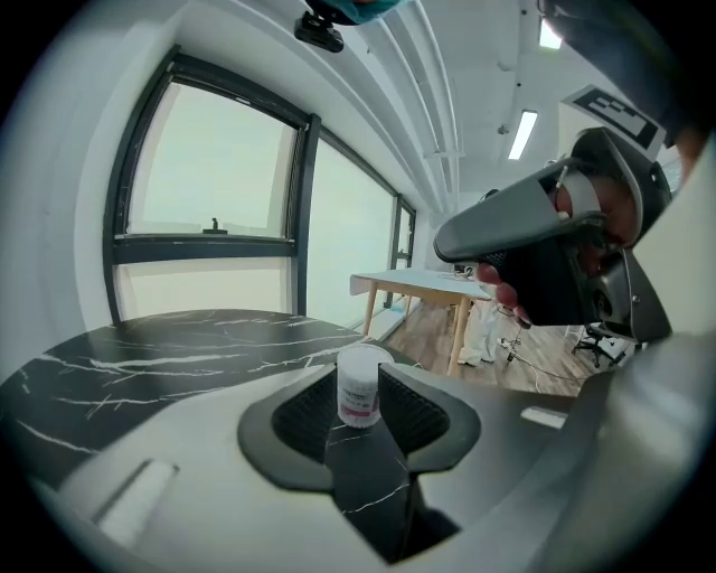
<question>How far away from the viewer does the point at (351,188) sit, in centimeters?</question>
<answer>The depth is 140.5 centimeters.</answer>
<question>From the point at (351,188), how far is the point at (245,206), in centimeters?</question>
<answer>Close to 96.6 centimeters.</answer>
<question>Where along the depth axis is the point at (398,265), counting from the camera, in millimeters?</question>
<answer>2769 millimeters or so.</answer>
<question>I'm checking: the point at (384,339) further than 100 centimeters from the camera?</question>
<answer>yes</answer>
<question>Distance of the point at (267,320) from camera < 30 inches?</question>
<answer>yes</answer>
